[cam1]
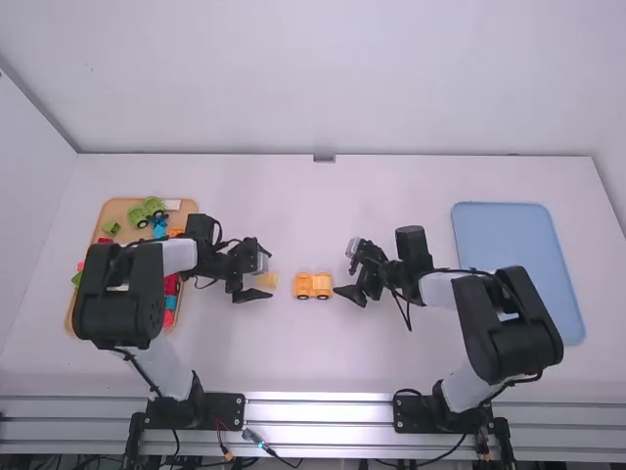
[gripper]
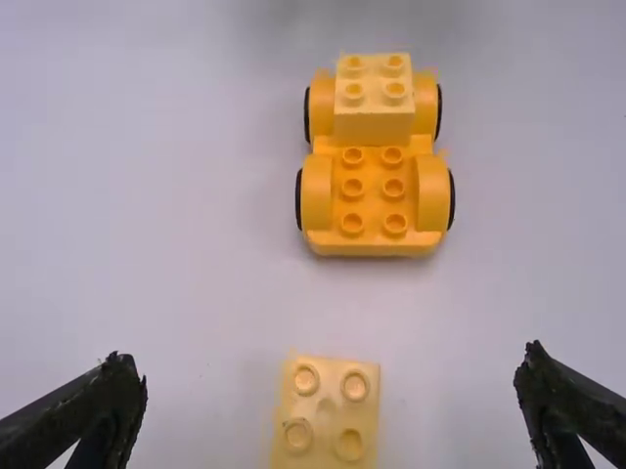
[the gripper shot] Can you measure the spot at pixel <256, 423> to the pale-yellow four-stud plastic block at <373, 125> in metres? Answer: 0.120 m
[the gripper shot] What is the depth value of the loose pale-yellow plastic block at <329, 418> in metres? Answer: 0.116 m
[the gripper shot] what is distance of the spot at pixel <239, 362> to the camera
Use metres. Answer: 0.145 m
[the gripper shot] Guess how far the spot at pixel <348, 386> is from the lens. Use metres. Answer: 0.119 m
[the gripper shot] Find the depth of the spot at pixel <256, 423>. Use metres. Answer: 0.135 m
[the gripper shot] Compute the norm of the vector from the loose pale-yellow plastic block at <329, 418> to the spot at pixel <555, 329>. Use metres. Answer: 0.092 m
